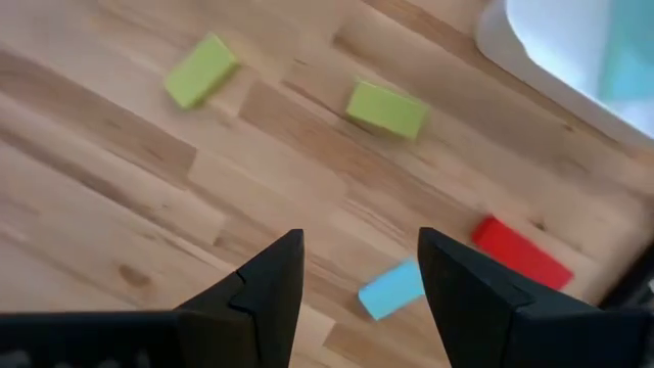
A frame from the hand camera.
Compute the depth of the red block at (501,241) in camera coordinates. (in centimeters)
It's 29.2 centimeters away.
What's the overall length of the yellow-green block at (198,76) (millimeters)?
Roughly 62 millimeters.
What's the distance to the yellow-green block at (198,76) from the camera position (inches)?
Estimated at 10.9 inches.
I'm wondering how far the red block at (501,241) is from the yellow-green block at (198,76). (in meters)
~0.298 meters
